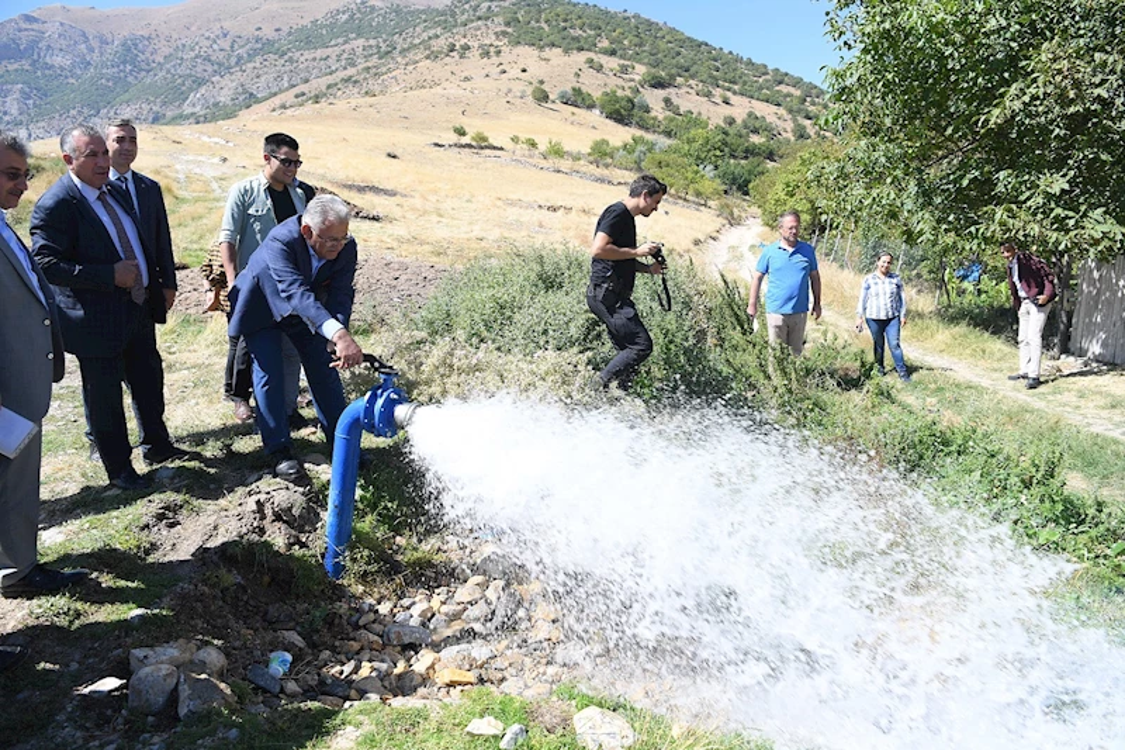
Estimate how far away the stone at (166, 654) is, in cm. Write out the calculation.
Edge pixels: (129, 662), (196, 649)
Actual size ≈ 25.0 cm
Apparent size = √((196 − 129)² + (662 − 649)²) = 68 px
Focal length ≈ 750 px
Depth = focal length × actual size ÷ apparent size = 750 × 25.0 ÷ 68 = 275.7 cm
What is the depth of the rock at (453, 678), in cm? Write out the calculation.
Edge pixels: (434, 677), (476, 676)
Actual size ≈ 17.9 cm
Apparent size = √((476 − 434)² + (677 − 676)²) = 42 px
Depth = focal length × actual size ÷ apparent size = 750 × 17.9 ÷ 42 = 319.6 cm
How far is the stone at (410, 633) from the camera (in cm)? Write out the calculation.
Edge pixels: (383, 633), (431, 637)
Actual size ≈ 22.7 cm
Apparent size = √((431 − 383)² + (637 − 633)²) = 48 px
Depth = focal length × actual size ÷ apparent size = 750 × 22.7 ÷ 48 = 354.7 cm
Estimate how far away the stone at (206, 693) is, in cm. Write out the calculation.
Edge pixels: (177, 696), (235, 696)
Actual size ≈ 20.0 cm
Apparent size = 235 − 177 = 58 px
Depth = focal length × actual size ÷ apparent size = 750 × 20.0 ÷ 58 = 258.6 cm
